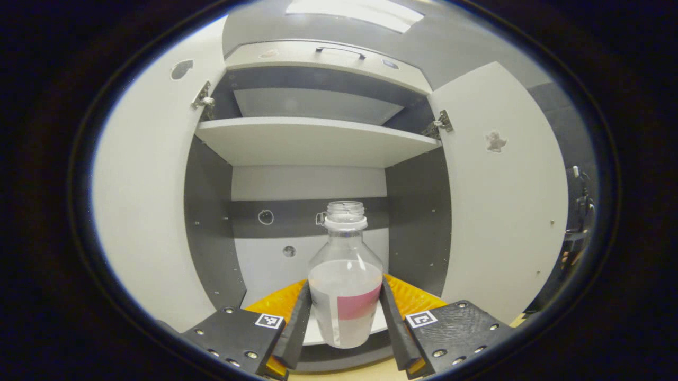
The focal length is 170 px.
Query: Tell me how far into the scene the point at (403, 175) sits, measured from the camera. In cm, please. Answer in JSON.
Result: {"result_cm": 48.4}
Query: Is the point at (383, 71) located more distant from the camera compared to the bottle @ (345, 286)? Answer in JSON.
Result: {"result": true}
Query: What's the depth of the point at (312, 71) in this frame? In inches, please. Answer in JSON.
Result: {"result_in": 10.6}
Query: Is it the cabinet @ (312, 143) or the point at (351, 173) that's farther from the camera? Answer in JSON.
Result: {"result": "point at (351, 173)"}
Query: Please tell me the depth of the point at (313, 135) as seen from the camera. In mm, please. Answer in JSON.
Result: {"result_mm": 291}
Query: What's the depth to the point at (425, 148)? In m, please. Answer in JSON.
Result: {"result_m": 0.362}
